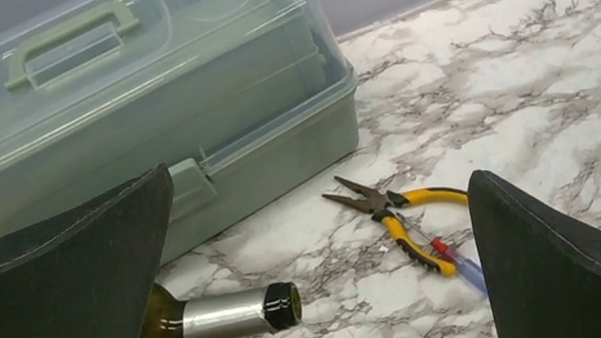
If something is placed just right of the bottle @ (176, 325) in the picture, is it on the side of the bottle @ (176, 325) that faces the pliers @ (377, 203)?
yes

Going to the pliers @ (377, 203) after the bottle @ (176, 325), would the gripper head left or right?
right

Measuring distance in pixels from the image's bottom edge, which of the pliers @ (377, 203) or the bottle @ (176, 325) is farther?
the pliers

